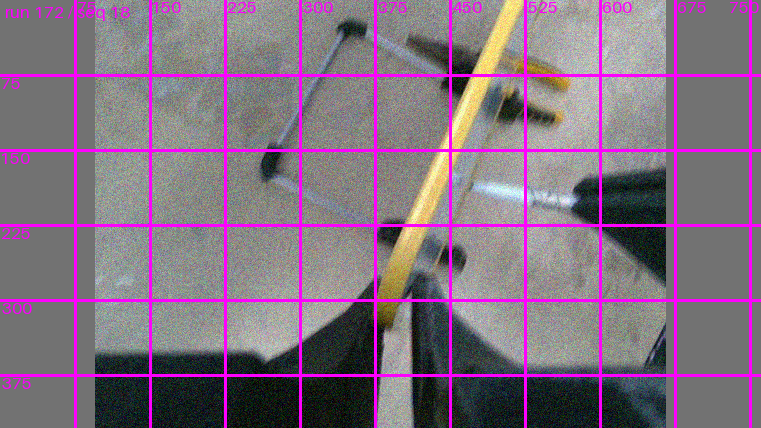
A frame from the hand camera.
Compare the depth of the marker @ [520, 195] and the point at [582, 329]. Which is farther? the point at [582, 329]
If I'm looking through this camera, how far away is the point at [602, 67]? 0.392 m
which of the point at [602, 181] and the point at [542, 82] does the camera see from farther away the point at [542, 82]
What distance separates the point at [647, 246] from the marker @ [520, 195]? 0.076 m
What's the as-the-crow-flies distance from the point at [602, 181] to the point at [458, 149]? 0.159 m
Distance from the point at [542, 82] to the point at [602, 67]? 0.082 m
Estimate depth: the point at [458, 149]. 0.099 m
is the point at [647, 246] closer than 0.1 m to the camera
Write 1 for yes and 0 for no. 0
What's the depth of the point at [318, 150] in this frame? 0.315 m
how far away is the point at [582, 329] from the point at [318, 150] 0.279 m
